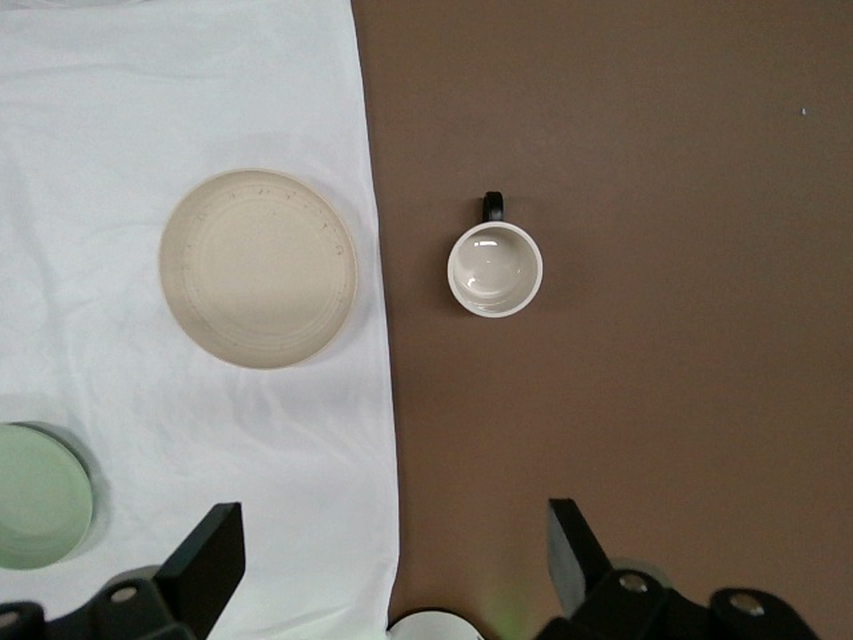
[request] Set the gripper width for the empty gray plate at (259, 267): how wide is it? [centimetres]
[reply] 22.6 cm
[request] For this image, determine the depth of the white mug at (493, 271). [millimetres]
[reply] 595 mm
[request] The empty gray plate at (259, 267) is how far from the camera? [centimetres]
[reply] 59.6 cm
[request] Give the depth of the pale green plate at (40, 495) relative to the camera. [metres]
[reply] 0.662 m
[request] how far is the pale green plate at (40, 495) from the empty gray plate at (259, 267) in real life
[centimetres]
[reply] 42.6 cm
